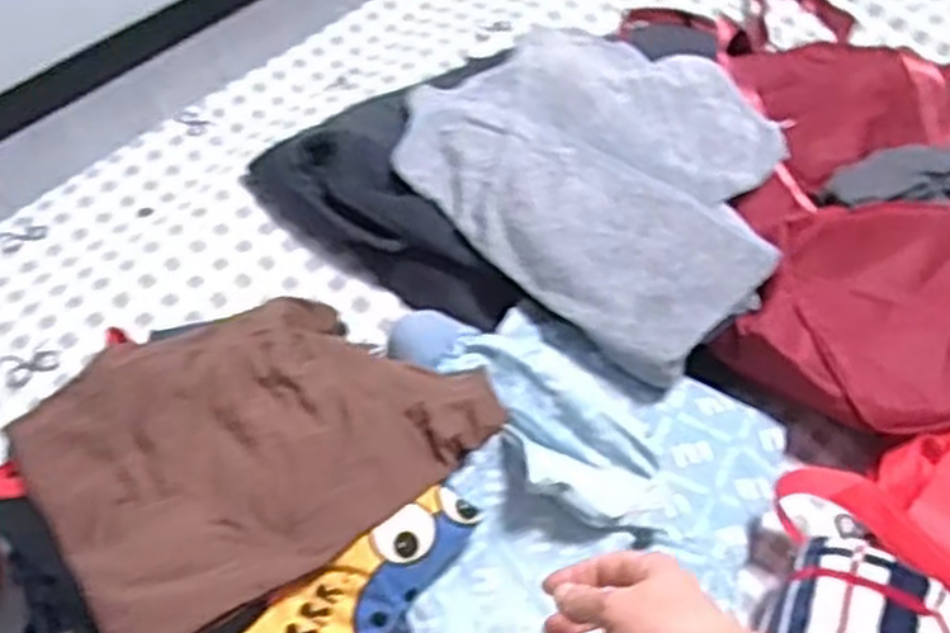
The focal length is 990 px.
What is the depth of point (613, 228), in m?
0.80
